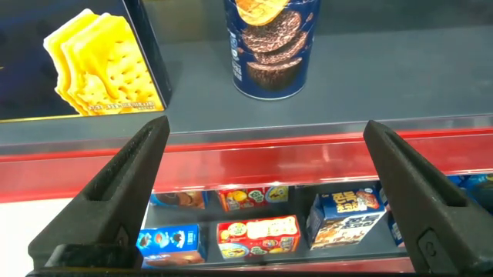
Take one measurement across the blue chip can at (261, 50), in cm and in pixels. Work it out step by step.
True size ~ 6.0 cm
Edge pixels: (230, 50), (310, 50)
Size in pixels = 310 - 230 = 80 px
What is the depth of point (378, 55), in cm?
24.2
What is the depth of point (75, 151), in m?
0.196
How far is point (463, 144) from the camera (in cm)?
19.5
